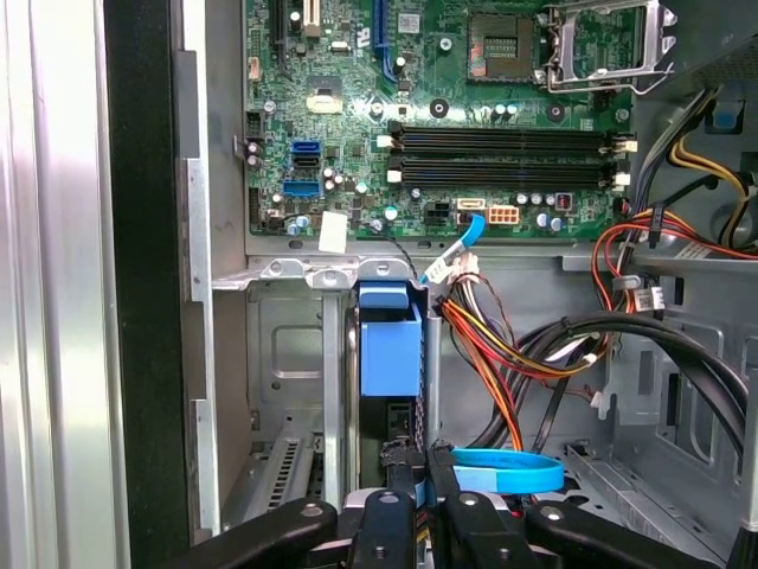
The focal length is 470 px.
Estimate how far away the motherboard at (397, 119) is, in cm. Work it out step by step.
Actual size ≈ 24.9 cm
Edge pixels: (245, 119), (630, 119)
Size in pixels = 630 − 245 = 385 px
Distance from the camera = focal length × actual size ÷ size in pixels = 470 × 24.9 ÷ 385 = 30.4 cm
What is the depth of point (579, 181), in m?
0.30
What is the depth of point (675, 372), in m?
0.33
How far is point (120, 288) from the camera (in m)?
0.14
